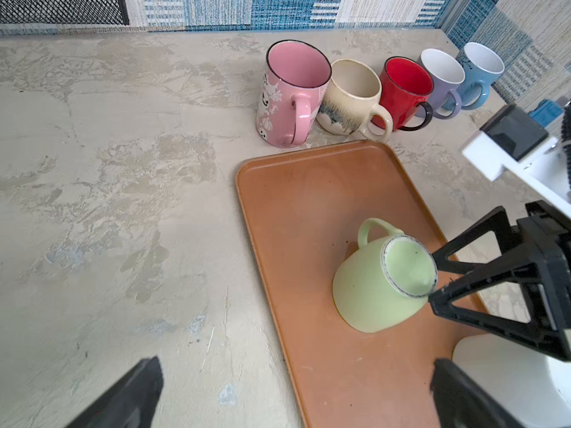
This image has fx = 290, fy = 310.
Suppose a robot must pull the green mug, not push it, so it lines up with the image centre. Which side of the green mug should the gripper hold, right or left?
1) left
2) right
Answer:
1
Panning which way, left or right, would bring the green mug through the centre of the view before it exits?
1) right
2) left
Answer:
1
